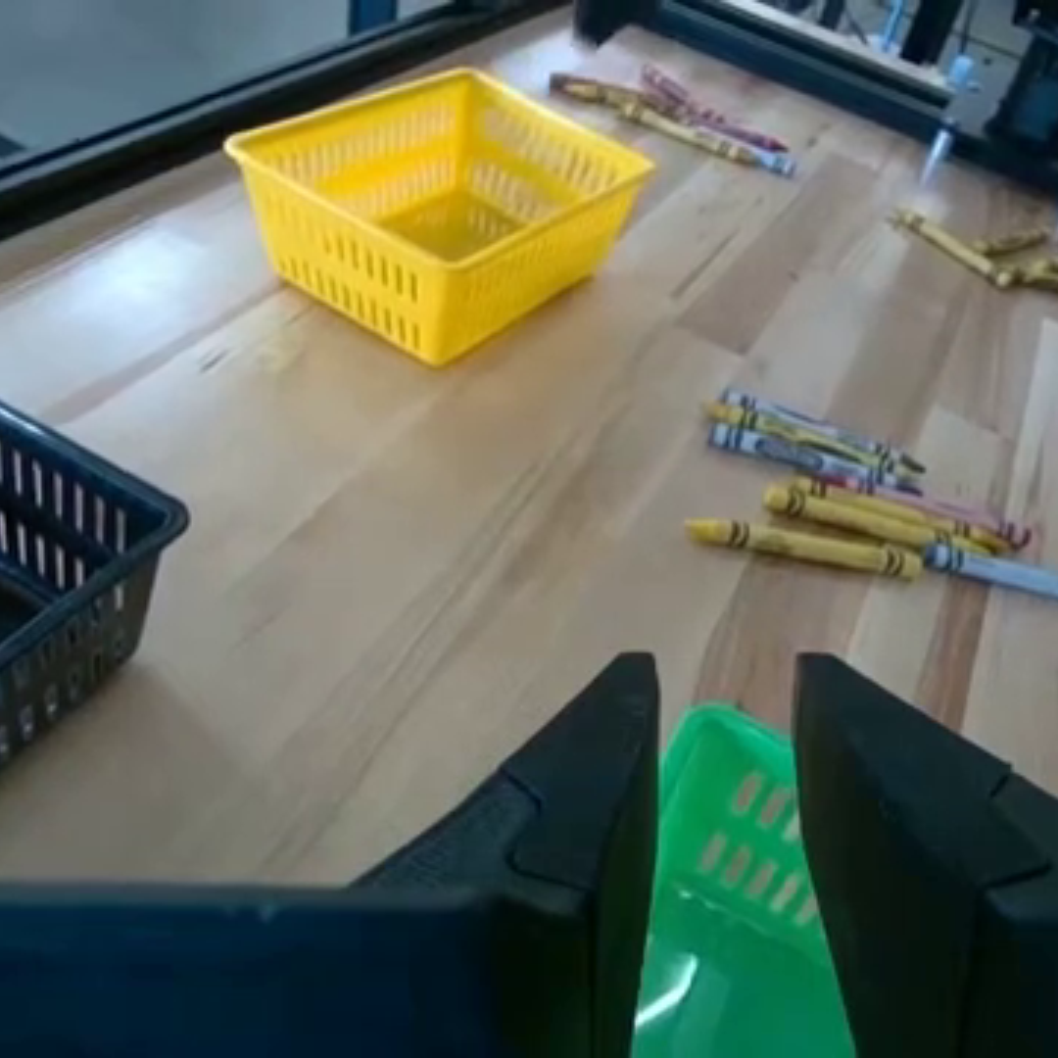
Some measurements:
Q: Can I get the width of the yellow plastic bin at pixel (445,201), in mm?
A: 136 mm, roughly.
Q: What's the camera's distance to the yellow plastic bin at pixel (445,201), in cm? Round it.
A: 47 cm, roughly.
